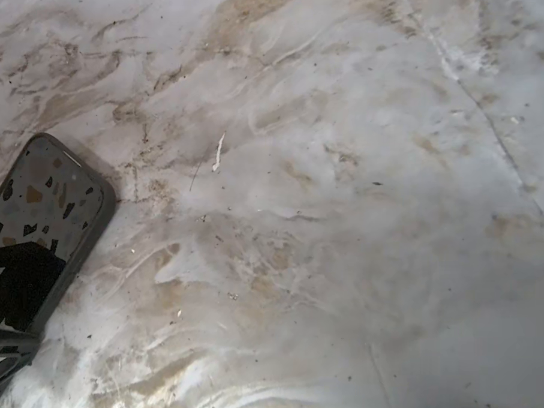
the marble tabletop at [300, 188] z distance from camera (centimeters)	19.2
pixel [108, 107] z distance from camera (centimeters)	22.4
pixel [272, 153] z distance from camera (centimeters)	19.8
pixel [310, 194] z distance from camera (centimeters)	19.0
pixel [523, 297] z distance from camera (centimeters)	16.8
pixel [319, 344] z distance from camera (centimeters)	17.4
